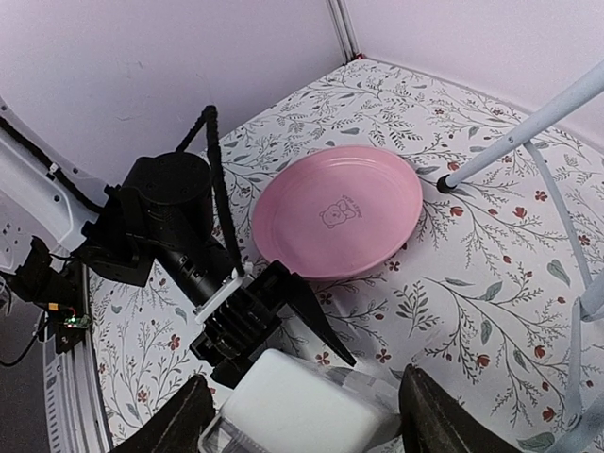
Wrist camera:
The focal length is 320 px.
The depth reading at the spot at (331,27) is 66 centimetres.
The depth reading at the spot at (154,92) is 55 centimetres.
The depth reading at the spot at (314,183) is 42 centimetres.
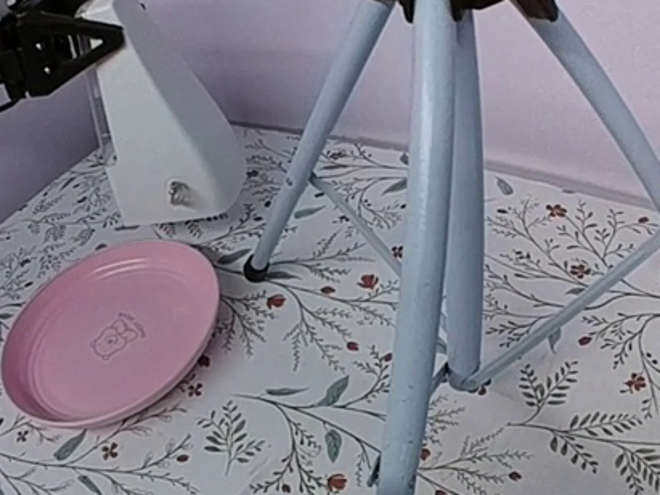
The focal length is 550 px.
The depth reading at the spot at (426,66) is 15 centimetres.
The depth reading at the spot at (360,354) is 37 centimetres.
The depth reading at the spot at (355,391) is 35 centimetres.
